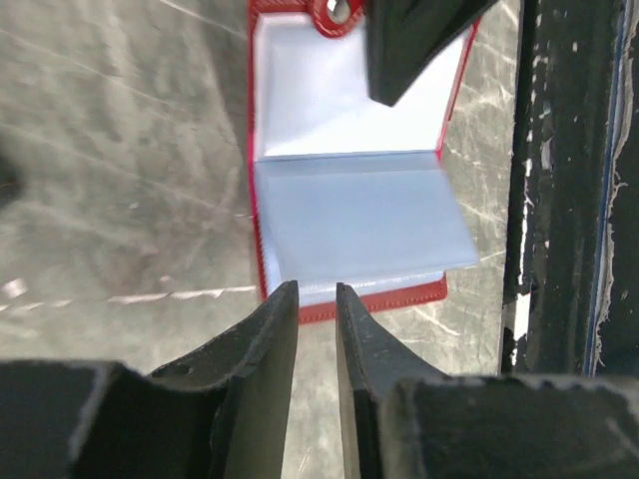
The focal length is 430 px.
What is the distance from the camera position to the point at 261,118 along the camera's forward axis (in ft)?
0.61

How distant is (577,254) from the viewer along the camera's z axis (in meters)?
0.27

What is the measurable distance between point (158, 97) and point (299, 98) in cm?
6.5

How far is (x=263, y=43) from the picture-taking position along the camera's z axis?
0.523 ft

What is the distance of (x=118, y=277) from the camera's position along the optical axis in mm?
200

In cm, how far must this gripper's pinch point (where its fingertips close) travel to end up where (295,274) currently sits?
2.4

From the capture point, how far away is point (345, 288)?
135 mm

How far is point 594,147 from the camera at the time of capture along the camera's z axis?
26.3 cm

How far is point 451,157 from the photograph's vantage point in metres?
0.24

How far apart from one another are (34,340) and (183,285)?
0.221 ft

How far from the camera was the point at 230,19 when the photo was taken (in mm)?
197

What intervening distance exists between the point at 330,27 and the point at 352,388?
0.460 ft

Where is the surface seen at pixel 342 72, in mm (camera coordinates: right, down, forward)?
(10, -69, 179)

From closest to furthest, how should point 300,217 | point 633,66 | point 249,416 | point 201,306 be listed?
point 249,416
point 300,217
point 201,306
point 633,66

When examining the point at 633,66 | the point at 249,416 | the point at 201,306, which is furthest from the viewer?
the point at 633,66

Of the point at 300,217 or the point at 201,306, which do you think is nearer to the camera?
the point at 300,217

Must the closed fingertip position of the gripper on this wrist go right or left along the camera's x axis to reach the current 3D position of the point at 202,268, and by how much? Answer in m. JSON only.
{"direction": "left", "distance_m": 0.056}

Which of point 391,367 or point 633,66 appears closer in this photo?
point 391,367

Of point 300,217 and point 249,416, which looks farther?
point 300,217

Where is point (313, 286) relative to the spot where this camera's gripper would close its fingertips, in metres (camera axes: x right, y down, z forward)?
(-0.002, 0.001, 0.024)

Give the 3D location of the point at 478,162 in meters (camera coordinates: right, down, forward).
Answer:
(0.091, -0.044, 0.244)

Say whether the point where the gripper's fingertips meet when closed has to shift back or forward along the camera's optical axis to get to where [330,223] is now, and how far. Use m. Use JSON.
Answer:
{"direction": "forward", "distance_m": 0.039}

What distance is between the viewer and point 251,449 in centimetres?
7.3

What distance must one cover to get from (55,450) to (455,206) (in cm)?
20.3

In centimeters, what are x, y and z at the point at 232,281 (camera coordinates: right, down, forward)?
(-4.3, 2.1, 21.5)

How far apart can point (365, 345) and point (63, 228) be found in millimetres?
161

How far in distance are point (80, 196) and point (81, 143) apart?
0.02 meters
